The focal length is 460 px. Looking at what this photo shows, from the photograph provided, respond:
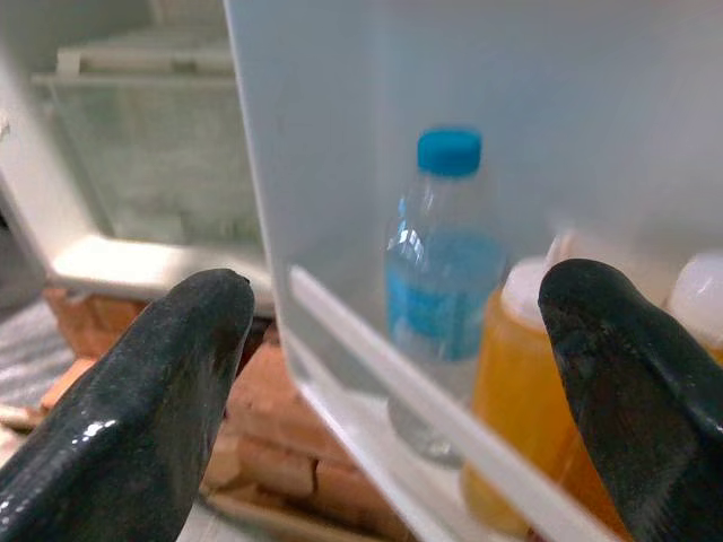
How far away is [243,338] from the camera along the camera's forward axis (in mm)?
93

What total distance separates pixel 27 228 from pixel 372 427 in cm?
51.5

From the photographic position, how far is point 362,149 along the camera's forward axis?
285mm

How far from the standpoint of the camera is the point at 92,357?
0.726 meters

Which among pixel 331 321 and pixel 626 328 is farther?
pixel 331 321

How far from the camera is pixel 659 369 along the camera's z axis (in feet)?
0.208

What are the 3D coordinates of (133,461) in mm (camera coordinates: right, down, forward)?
(-28, 24, 57)

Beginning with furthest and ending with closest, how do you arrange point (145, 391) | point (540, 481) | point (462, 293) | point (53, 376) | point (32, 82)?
point (53, 376) > point (32, 82) > point (462, 293) > point (540, 481) > point (145, 391)

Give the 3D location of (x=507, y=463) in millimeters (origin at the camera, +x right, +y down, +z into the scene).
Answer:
(63, 84, 193)

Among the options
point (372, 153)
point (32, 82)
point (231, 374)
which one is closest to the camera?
point (231, 374)

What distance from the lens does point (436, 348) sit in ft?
0.816

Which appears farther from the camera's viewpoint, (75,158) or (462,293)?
(75,158)

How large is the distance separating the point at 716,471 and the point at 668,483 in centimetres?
1.1

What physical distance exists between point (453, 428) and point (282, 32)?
0.218 metres

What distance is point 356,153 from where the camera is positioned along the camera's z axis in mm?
284

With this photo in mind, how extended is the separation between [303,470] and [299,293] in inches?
11.50

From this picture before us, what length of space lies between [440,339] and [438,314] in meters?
0.015

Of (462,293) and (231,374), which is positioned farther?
(462,293)

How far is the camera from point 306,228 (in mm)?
304

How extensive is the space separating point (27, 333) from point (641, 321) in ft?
3.501

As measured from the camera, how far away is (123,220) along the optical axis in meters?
0.640

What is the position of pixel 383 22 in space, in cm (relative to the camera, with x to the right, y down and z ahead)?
(1.4, -13.5, 25.2)

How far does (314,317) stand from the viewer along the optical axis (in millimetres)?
316
